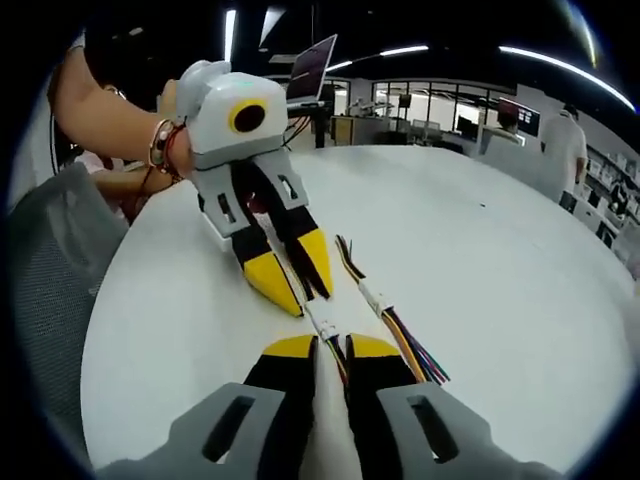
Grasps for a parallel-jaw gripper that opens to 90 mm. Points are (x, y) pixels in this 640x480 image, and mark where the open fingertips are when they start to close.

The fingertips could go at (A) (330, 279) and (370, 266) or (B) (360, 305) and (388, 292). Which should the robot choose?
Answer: B

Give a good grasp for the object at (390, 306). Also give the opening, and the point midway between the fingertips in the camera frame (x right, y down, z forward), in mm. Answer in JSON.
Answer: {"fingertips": [[365, 319], [401, 303]], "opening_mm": 32, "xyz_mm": [40, 48, 142]}

